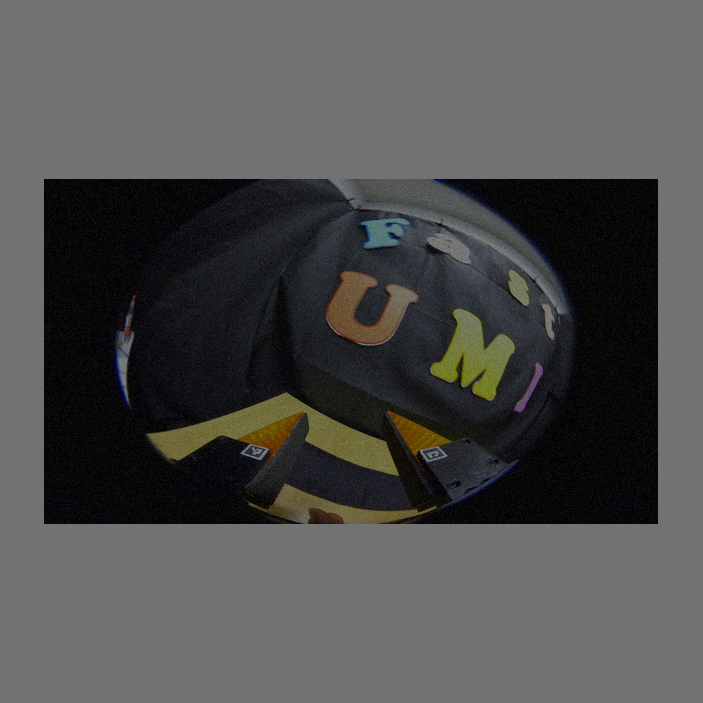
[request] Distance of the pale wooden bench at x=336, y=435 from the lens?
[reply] 44.5 centimetres.
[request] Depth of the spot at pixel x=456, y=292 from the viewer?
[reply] 42.3 centimetres.
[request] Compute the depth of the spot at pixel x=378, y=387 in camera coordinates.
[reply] 48.6 centimetres.
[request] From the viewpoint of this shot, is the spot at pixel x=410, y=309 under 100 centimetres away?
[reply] Yes.
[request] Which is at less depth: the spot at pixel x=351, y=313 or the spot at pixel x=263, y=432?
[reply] The spot at pixel x=263, y=432.
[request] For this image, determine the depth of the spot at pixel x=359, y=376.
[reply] 50.2 centimetres.
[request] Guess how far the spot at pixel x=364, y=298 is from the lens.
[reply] 50.7 centimetres.
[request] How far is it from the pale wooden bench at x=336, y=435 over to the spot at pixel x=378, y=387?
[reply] 23.4 centimetres.
